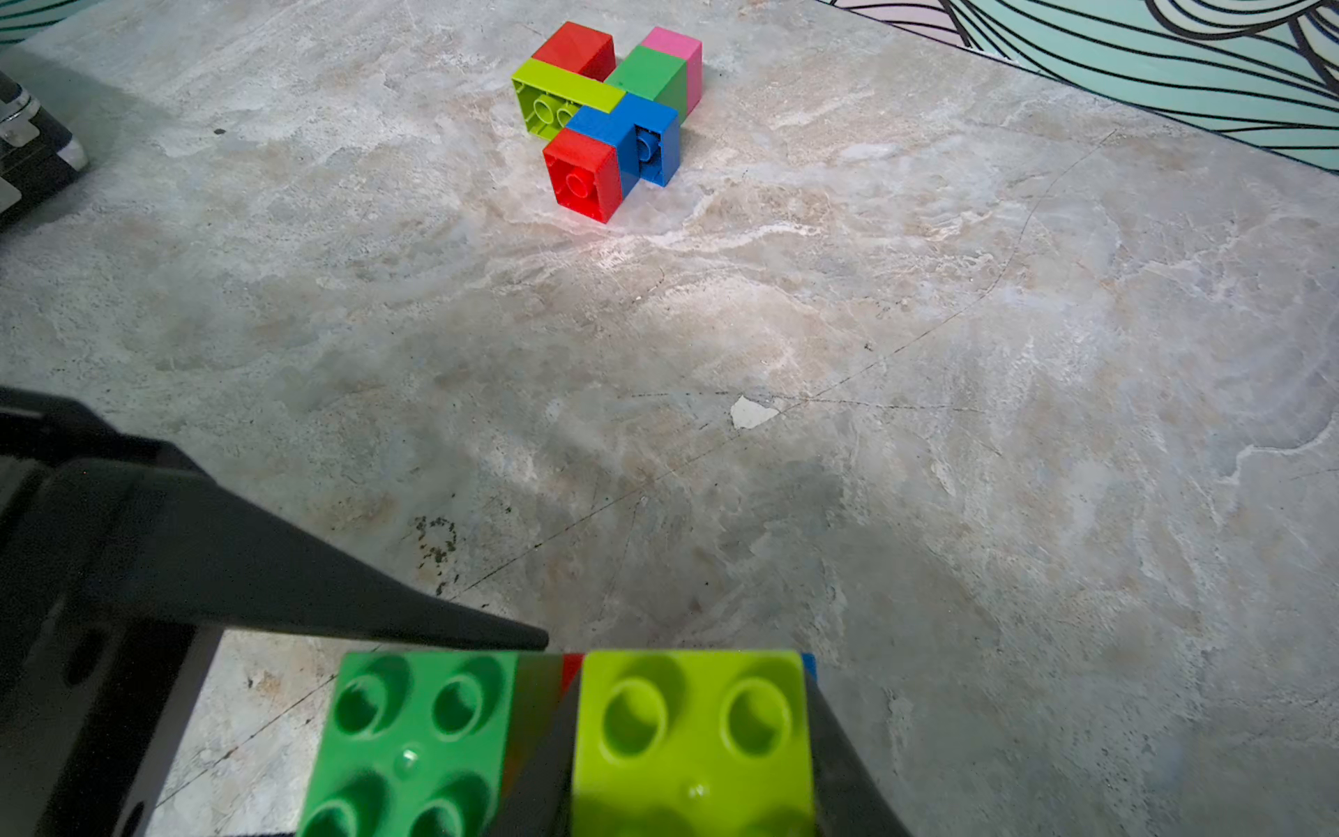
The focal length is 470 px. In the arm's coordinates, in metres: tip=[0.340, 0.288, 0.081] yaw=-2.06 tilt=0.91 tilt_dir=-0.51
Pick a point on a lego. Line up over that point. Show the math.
Lego: pixel (690, 759)
Spot straight below the gripper: (685, 682)
Offset right in the image ≈ -0.001 m
Offset up in the image ≈ -0.006 m
Image right, in the arm's axes = (cos(yaw), sin(yaw)) = (cos(-2.06), sin(-2.06)) = (-0.470, -0.883)
Image up, in the arm's axes = (-sin(yaw), cos(yaw)) = (0.883, -0.470)
Move = offset right × image right + offset up × image up = -0.001 × (-0.470, -0.883) + (-0.006) × (0.883, -0.470) = (-0.005, 0.004) m
Goal = tip + move = (0.340, 0.288) + (-0.005, 0.004) = (0.335, 0.292) m
Distance to move = √((-0.005)² + 0.004²) = 0.006 m
Lined up before moving (within 0.02 m)? 0.006 < 0.02, so yes
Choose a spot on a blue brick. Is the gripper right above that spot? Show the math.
Blue brick: pixel (611, 129)
Spot straight below the gripper: (685, 682)
Offset right in the image ≈ -0.038 m
Offset up in the image ≈ 0.236 m
Image right, in the arm's axes = (cos(yaw), sin(yaw)) = (cos(-2.06), sin(-2.06)) = (-0.470, -0.883)
Image up, in the arm's axes = (-sin(yaw), cos(yaw)) = (0.883, -0.470)
Move = offset right × image right + offset up × image up = -0.038 × (-0.470, -0.883) + 0.236 × (0.883, -0.470) = (0.226, -0.077) m
Goal = tip + move = (0.340, 0.288) + (0.226, -0.077) = (0.566, 0.211) m
Distance to move = √(0.226² + (-0.077)²) = 0.239 m
Lined up (within 0.02 m)? 0.239 ≥ 0.02, so no
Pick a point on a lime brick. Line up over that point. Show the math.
Lime brick: pixel (555, 91)
Spot straight below the gripper: (685, 682)
Offset right in the image ≈ -0.071 m
Offset up in the image ≈ 0.266 m
Image right, in the arm's axes = (cos(yaw), sin(yaw)) = (cos(-2.06), sin(-2.06)) = (-0.470, -0.883)
Image up, in the arm's axes = (-sin(yaw), cos(yaw)) = (0.883, -0.470)
Move = offset right × image right + offset up × image up = -0.071 × (-0.470, -0.883) + 0.266 × (0.883, -0.470) = (0.268, -0.062) m
Goal = tip + move = (0.340, 0.288) + (0.268, -0.062) = (0.608, 0.226) m
Distance to move = √(0.268² + (-0.062)²) = 0.275 m
Lined up before moving (within 0.02 m)? 0.275 ≥ 0.02, so no
